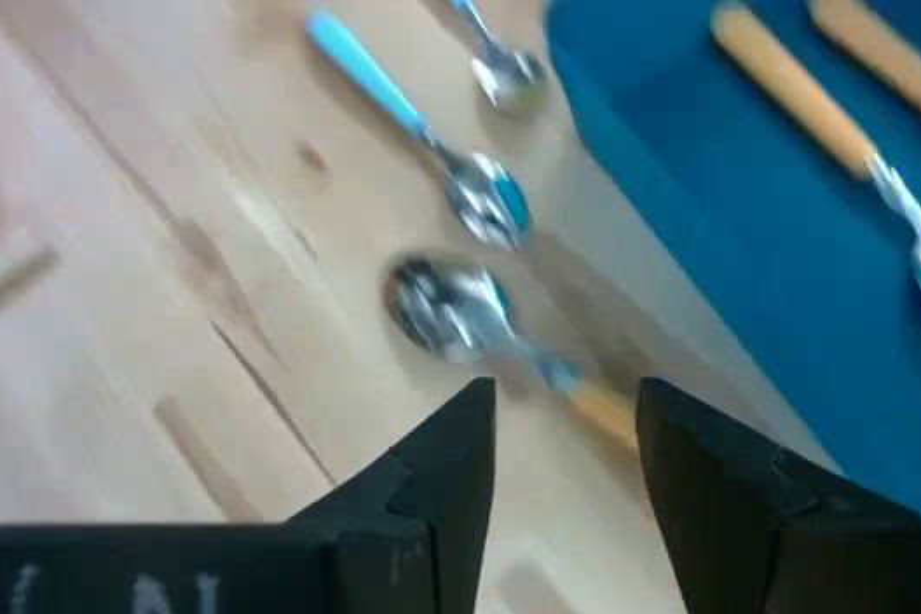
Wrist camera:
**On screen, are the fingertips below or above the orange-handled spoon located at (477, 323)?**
below

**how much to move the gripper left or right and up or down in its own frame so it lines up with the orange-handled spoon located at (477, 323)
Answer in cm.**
left by 3.0, down by 3.1

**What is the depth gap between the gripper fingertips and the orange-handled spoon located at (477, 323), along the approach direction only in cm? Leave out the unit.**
11.8

